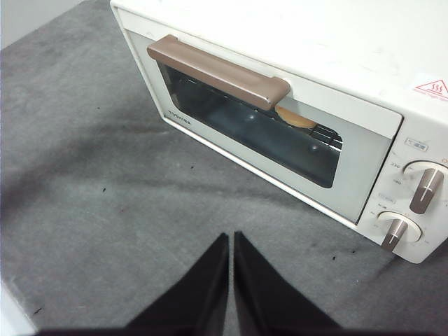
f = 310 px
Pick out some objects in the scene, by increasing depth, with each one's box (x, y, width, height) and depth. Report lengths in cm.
white toaster oven: [111, 0, 337, 263]; 21.8 cm
bread: [274, 105, 43, 23]; 28.6 cm

